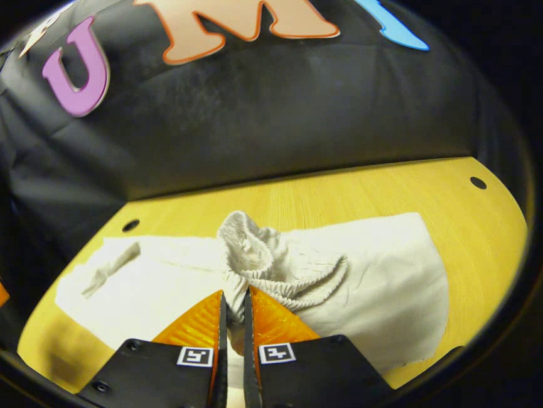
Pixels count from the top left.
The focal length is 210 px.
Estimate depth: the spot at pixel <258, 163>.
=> 45.1 cm
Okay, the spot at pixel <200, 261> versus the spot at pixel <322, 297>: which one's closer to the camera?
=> the spot at pixel <322, 297>
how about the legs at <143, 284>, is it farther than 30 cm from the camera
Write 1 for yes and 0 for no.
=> 0
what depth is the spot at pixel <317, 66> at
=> 31.3 cm
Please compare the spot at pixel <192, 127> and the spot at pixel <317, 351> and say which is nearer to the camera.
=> the spot at pixel <317, 351>
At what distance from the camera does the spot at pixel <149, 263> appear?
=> 23.0 cm
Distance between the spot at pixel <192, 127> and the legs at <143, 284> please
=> 34.0 cm
